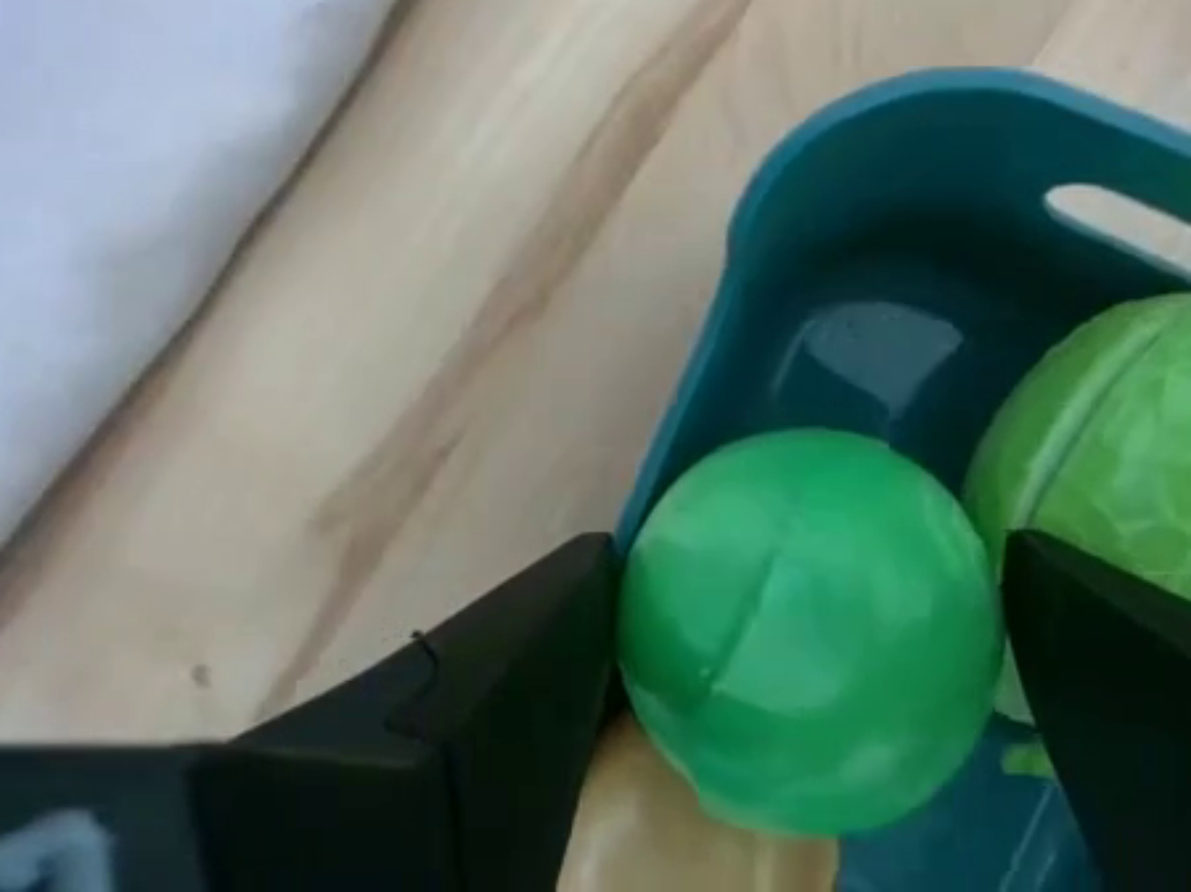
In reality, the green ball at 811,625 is 0.04 m wide.
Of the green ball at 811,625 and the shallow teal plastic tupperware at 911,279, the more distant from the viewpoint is the shallow teal plastic tupperware.
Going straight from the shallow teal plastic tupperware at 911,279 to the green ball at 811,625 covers 0.07 m.
